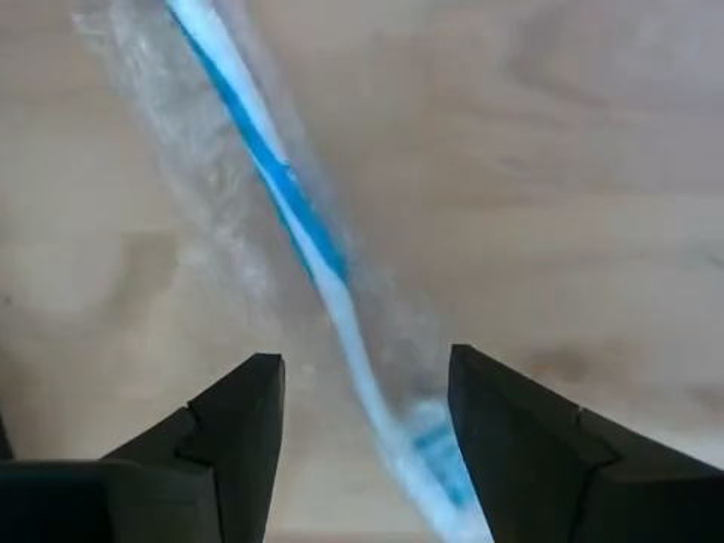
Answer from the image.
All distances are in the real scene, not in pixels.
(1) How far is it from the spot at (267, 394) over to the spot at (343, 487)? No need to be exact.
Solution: 79 mm
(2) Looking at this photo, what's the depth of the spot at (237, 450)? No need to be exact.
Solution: 66 mm
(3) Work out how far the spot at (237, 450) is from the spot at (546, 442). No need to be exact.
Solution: 43 mm
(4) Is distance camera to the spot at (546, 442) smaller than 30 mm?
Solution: nope
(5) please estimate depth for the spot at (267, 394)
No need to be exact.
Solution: 82 mm
